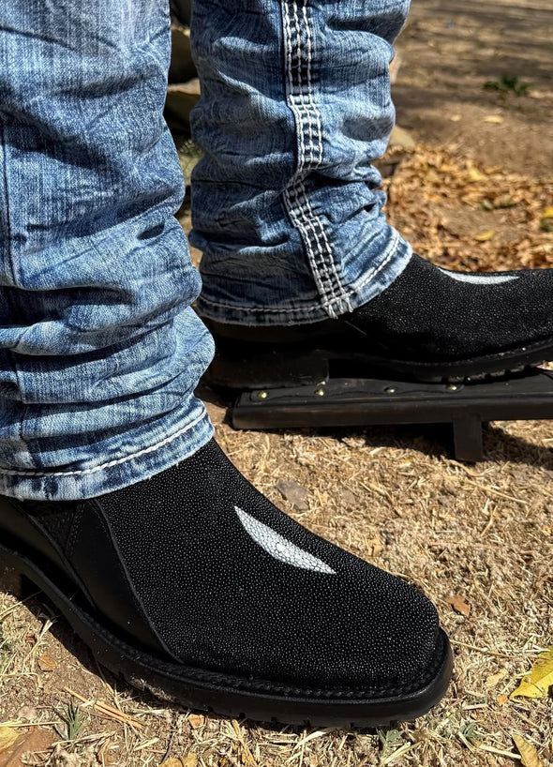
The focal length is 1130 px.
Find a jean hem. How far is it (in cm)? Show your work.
Location: (321, 307)
Opposite edges: (201, 316), (406, 265)
Apparent size = sqrt((406 - 201)**2 + (316 - 265)**2) = 211 px
Real size ~ 15.0 cm
Depth = focal length * real size / apparent size = 1130 * 15.0 / 211 = 80.3 cm
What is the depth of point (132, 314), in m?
0.586
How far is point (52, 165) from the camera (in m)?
0.553
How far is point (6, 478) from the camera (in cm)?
62.3
